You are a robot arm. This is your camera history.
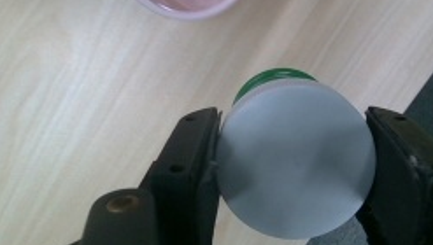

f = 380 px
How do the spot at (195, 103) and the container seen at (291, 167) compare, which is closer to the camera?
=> The container seen at (291, 167).
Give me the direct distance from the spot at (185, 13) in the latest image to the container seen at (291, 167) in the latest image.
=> 200 millimeters.
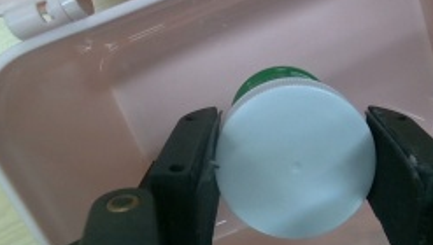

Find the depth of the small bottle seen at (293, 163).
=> 92 millimeters.
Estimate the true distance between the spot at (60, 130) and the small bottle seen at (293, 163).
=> 109 millimeters.
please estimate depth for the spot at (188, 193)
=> 75 millimeters.
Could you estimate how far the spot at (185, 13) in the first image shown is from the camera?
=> 267 millimeters.
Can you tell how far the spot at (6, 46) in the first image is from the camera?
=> 270 millimeters.
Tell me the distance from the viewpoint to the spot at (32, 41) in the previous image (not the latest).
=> 270 millimeters.
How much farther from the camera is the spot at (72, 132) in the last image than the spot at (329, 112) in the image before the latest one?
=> 84 millimeters.
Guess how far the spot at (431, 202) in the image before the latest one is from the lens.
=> 69 millimeters.
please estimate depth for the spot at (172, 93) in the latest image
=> 242 millimeters.
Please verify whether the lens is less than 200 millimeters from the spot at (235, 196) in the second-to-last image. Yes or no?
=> Yes.
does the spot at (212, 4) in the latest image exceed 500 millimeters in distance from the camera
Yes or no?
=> No.
